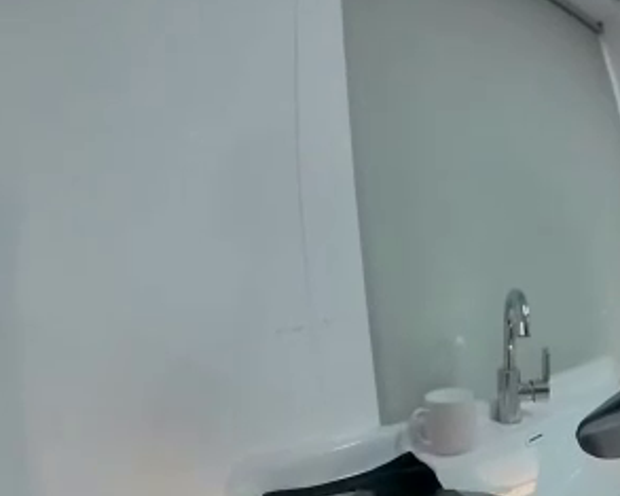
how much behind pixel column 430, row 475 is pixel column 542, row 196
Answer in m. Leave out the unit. 0.526
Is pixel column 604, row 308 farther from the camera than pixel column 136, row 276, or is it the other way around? pixel column 604, row 308
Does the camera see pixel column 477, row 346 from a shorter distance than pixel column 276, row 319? Nope
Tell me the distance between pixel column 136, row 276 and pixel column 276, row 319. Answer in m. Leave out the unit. 0.216
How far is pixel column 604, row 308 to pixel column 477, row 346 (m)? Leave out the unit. 0.691
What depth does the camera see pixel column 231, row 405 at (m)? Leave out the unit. 0.444
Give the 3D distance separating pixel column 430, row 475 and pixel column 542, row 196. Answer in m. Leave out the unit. 0.936
